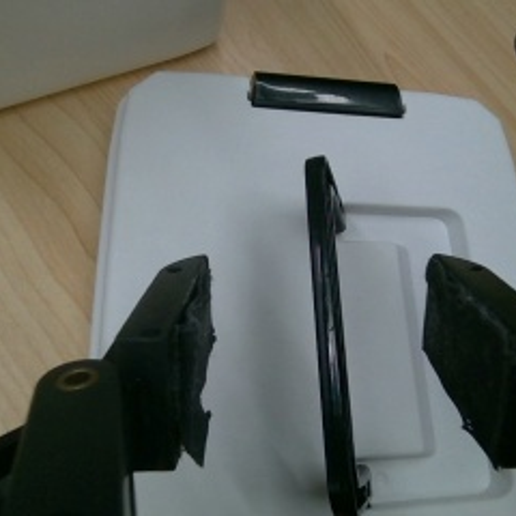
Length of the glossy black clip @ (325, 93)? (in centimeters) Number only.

6.8

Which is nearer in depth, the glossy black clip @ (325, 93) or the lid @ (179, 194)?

lid

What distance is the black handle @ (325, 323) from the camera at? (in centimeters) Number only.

12.8

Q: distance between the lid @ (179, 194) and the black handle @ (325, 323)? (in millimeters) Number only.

83

